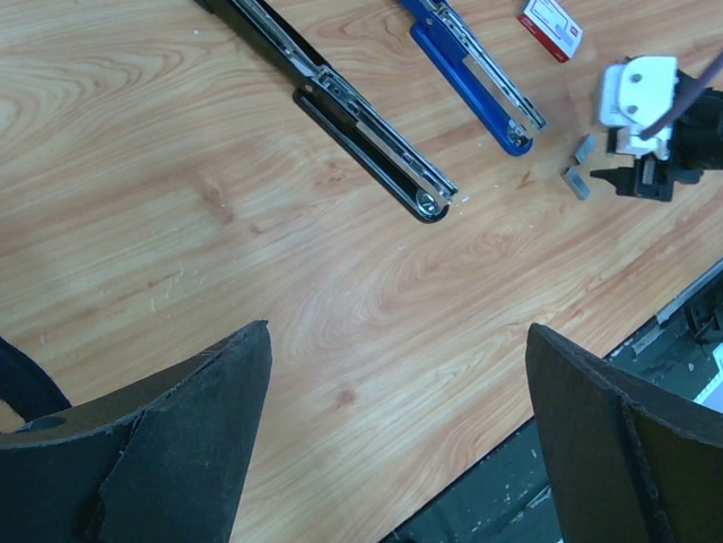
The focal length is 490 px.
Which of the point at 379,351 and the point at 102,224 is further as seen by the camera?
the point at 379,351

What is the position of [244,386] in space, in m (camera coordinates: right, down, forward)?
(-0.029, 0.029, 0.126)

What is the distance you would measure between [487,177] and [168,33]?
10.79 inches

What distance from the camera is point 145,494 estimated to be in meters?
0.078

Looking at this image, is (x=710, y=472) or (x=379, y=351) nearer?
(x=710, y=472)

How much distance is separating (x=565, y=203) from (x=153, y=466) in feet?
1.557

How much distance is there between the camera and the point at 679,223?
0.554 metres

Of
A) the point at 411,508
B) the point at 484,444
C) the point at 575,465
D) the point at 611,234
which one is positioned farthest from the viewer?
the point at 611,234

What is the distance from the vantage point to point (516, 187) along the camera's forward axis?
0.453 m

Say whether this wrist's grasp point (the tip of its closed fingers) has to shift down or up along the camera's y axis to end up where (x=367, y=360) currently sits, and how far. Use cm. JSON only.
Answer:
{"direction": "down", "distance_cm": 5.1}

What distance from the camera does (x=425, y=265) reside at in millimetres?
408

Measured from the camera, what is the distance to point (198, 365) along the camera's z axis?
0.106 m

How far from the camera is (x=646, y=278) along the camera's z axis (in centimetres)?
52.4

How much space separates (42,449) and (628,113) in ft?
1.142

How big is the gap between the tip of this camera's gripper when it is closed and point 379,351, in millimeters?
242

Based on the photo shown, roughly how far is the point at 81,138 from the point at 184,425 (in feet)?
0.935

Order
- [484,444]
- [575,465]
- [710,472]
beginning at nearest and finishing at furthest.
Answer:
[710,472] → [575,465] → [484,444]

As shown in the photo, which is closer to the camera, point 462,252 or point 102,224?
point 102,224

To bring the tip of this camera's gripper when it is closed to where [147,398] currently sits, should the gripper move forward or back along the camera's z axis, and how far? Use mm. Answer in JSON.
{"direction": "back", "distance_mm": 60}

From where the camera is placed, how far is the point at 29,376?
184 millimetres

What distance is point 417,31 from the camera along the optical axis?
41.0 centimetres

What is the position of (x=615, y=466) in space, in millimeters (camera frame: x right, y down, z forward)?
(47, 36, 85)

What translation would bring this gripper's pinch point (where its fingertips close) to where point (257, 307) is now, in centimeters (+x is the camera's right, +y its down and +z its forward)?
(-8.4, 0.6, 20.2)

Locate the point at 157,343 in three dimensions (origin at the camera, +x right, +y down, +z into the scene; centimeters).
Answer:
(-13.0, 4.6, 32.5)

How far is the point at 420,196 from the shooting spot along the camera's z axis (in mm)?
400

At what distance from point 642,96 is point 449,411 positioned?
0.278m

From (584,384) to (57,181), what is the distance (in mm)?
319
